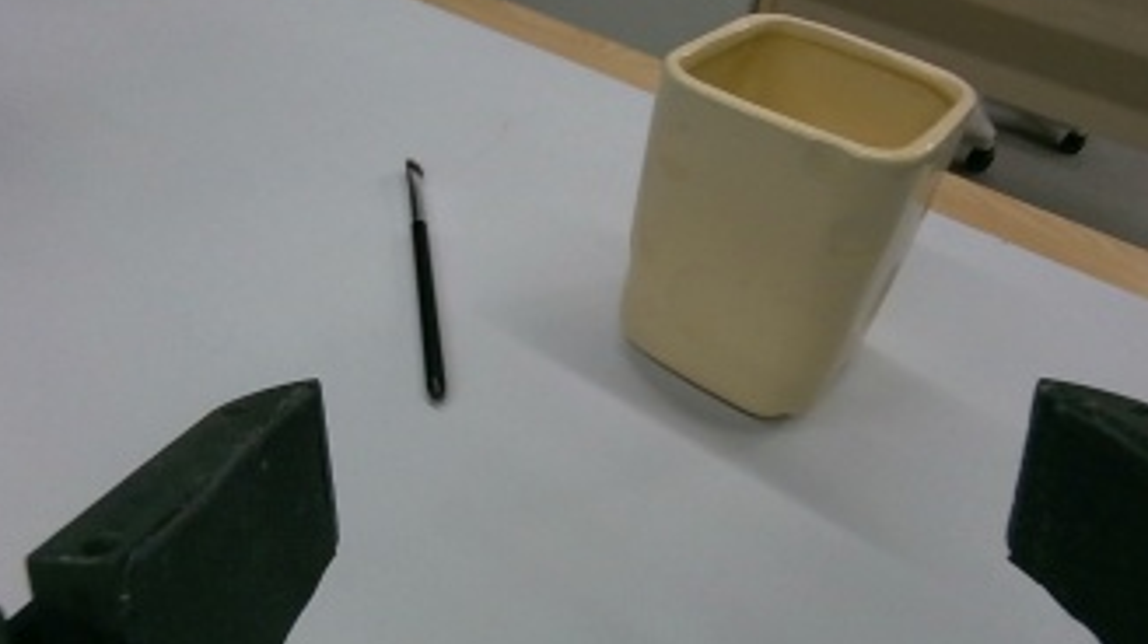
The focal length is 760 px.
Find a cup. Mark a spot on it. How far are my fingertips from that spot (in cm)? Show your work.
Where the fingertips would meet: pixel (664, 407), depth ≈ 11.2 cm
Cup: pixel (792, 208), depth ≈ 21.0 cm
Ahead = object depth - fingertip depth = 21.0 - 11.2 = 9.8 cm
Right of the fingertips ≈ 4.3 cm
Down from the fingertips ≈ -4.9 cm
Distance = sqrt(ahead^2 + right^2 + down^2) = sqrt(9.8^2 + 4.3^2 + (-4.9)^2) = 11.8 cm
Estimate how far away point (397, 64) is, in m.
0.449
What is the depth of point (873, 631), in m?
0.216
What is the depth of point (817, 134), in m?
0.198
